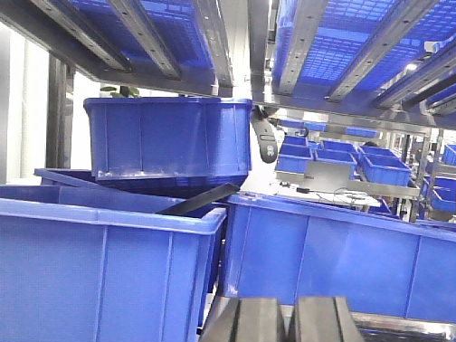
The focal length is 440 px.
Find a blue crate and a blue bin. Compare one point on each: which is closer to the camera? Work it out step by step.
Blue crate: at (383, 262), depth ≈ 75.9 cm
Blue bin: at (179, 140), depth ≈ 96.8 cm
Compare the depths: 75.9 < 96.8
Closer to the camera: blue crate
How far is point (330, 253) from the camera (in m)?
0.75
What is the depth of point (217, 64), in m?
1.08
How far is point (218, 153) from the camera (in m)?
0.98
